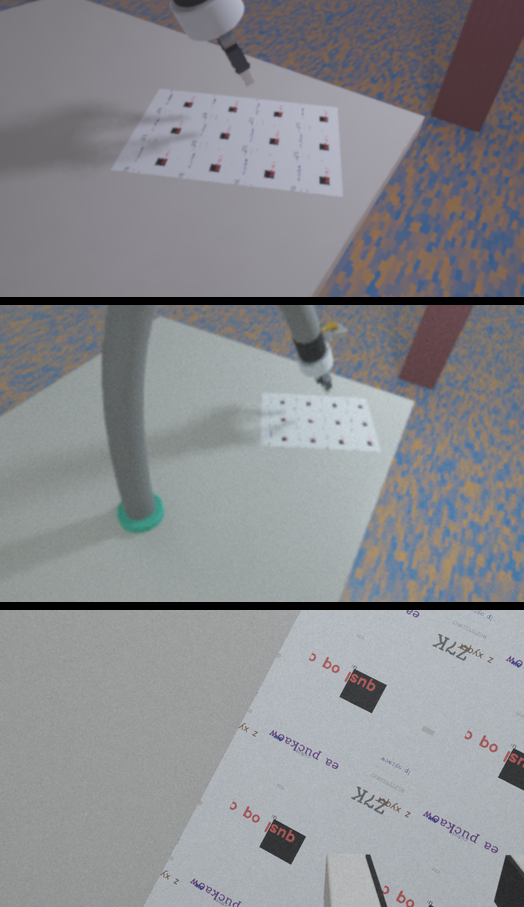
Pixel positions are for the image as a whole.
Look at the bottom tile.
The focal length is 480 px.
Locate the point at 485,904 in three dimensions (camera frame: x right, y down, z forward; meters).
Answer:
(0.090, 0.059, 0.193)

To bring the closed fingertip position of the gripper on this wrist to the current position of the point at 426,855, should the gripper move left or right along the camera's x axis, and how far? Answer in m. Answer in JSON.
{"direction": "right", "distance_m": 0.026}

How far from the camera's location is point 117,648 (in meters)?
0.214

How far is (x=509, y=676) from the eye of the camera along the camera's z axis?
19.6 centimetres

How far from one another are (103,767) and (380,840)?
0.406 feet

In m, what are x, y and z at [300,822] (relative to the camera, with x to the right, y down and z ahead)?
(0.016, 0.027, 0.202)

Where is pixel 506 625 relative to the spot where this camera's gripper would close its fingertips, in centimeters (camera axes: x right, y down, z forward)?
(5.9, -8.3, 8.2)

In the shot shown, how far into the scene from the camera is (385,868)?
0.648 feet

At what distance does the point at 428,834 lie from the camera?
0.644 feet

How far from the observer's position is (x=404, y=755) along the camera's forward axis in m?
0.199

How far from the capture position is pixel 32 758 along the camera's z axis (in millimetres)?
216

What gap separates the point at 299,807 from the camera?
0.663ft

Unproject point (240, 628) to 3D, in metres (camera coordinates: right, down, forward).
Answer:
(-0.010, -0.056, 0.209)

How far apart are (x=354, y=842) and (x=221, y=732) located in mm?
73

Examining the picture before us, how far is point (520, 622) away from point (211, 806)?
0.149 meters

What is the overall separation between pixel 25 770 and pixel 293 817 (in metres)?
0.122

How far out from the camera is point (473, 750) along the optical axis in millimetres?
196

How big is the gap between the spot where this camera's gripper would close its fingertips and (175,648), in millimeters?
147

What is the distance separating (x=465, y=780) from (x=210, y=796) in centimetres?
10.6

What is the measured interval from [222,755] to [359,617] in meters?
0.082

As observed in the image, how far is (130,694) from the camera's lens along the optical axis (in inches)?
8.37

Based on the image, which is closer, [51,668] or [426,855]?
[426,855]
